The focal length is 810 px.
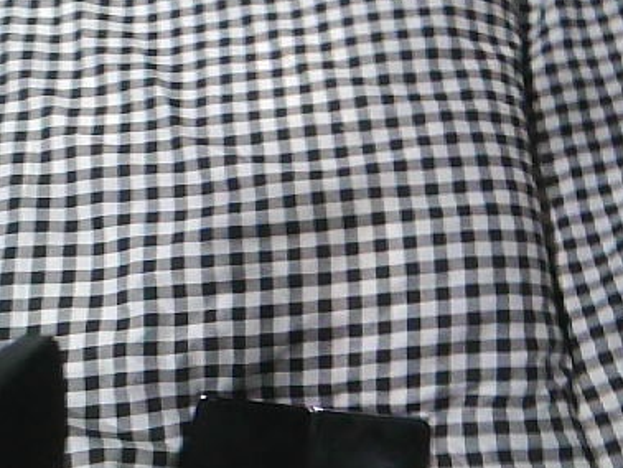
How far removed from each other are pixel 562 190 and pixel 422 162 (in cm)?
14.2

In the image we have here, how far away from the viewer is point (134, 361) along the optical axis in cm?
58.6

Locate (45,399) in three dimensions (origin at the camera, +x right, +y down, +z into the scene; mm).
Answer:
(-36, 23, 117)

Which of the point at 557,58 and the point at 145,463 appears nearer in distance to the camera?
the point at 145,463

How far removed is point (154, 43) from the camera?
69.8 cm

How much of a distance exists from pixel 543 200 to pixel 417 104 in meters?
0.136

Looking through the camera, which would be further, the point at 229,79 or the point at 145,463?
the point at 229,79

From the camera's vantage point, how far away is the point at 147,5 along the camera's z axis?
0.715m

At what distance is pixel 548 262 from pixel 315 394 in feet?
0.659

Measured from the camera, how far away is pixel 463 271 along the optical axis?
0.581m

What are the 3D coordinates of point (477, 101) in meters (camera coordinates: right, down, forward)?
(0.131, -0.105, 0.632)

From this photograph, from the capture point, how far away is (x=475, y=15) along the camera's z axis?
66.7 cm

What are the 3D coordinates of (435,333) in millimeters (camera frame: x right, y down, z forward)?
(88, 70, 573)

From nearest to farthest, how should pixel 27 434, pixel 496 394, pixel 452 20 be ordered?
1. pixel 27 434
2. pixel 496 394
3. pixel 452 20

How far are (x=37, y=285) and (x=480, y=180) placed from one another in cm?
33.5

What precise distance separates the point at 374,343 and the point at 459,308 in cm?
6.4

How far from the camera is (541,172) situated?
2.191 ft

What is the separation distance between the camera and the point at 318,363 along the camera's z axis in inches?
23.02

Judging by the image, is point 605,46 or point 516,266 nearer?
point 516,266

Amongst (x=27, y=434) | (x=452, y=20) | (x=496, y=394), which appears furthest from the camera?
(x=452, y=20)

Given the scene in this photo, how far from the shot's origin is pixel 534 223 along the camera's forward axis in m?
0.609

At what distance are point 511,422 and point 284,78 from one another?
316 mm

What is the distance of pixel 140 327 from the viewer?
0.595 meters
